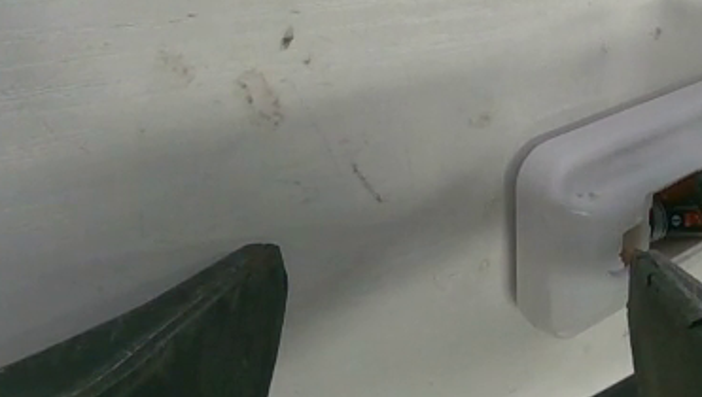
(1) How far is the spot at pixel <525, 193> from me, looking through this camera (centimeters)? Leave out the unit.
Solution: 18.0
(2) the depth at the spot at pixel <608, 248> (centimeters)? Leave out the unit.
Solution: 17.7
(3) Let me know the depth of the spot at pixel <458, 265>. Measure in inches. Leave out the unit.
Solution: 7.3
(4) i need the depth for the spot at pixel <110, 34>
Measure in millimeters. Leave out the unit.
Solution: 128
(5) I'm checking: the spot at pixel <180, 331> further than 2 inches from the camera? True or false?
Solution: True
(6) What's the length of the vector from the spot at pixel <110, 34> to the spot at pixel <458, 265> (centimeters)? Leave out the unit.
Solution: 9.2
